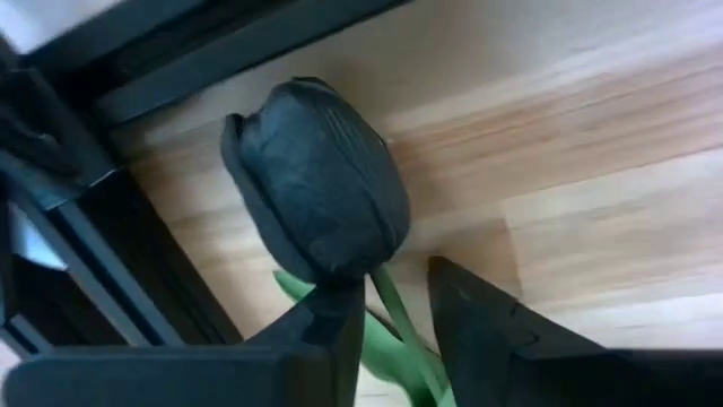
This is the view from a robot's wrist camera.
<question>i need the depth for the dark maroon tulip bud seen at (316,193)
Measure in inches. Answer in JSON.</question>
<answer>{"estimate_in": 3.0}</answer>
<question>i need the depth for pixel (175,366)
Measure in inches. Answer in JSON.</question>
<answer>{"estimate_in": 1.4}</answer>
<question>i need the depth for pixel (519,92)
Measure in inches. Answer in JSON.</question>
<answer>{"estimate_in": 3.4}</answer>
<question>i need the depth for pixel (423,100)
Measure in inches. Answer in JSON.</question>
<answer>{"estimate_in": 3.6}</answer>
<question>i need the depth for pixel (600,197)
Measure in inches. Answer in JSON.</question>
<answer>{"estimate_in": 3.7}</answer>
